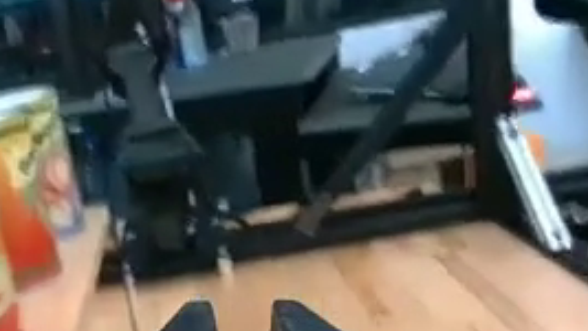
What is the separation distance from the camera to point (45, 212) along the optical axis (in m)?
0.40

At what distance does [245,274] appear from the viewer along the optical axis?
0.76 m

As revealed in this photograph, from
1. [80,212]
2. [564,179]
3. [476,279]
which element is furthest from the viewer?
[564,179]

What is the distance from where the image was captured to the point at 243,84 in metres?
1.19

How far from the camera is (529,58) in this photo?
375.6 centimetres

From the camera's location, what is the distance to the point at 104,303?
722mm

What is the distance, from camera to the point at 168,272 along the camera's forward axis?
2.533 ft

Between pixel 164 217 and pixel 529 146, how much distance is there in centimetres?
39.4

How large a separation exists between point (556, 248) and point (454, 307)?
0.15 meters

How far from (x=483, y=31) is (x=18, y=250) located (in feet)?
1.82

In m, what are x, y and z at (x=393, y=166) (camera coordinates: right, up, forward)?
(0.141, -0.003, 1.108)

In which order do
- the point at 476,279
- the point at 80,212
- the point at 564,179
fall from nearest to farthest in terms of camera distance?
the point at 80,212
the point at 476,279
the point at 564,179

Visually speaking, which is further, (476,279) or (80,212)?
(476,279)

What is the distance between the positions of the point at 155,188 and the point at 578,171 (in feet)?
1.62

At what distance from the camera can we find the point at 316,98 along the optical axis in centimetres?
130.6

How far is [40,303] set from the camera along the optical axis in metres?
0.36

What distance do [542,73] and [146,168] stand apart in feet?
11.02

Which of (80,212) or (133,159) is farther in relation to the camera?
(133,159)

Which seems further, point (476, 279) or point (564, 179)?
point (564, 179)

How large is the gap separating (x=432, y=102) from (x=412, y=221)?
347 millimetres

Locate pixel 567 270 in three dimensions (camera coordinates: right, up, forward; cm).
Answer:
(24.4, -9.7, 69.5)

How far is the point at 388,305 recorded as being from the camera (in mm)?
652

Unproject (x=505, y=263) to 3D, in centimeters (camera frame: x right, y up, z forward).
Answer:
(19.7, -9.5, 72.0)
